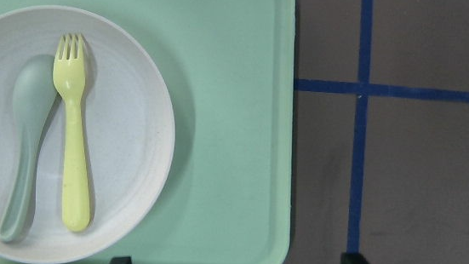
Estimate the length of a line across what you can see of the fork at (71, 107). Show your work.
Actual size ≈ 16.2 cm
Opposite edges: (69, 33), (75, 232)
Size in the image = √((75 − 69)² + (232 − 33)²) = 199 px
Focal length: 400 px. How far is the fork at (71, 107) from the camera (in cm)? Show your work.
Depth = focal length × actual size / size in the image = 400 × 16.2 / 199 = 32.6 cm
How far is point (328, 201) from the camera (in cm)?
32.5
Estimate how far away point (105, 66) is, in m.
0.327
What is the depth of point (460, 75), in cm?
33.0
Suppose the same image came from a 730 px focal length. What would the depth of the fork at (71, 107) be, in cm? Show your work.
Depth = focal length × actual size / size in the image = 730 × 16.2 / 199 = 59.4 cm
